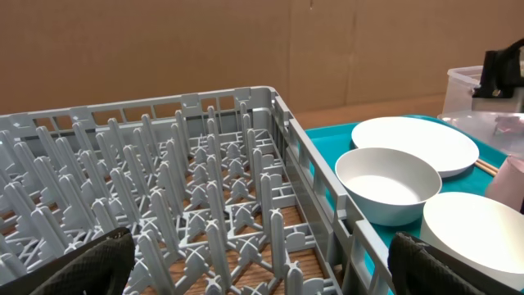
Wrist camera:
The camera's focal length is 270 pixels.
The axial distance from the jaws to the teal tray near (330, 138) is 394mm.
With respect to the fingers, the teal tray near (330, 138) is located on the right.
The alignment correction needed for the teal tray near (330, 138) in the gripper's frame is 128mm to the right and 133mm down.
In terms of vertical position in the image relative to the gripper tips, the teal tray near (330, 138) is further up.
